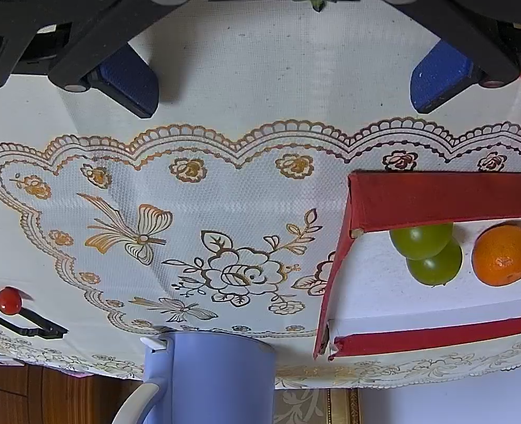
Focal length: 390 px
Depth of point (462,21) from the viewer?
about 0.060m
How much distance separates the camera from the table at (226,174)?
about 0.194m
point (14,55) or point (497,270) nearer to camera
point (14,55)
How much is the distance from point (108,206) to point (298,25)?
about 0.149m
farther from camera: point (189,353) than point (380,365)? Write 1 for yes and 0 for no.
0
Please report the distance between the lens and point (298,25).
about 0.128m
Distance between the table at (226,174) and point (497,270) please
about 0.172m
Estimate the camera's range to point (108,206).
about 0.217m
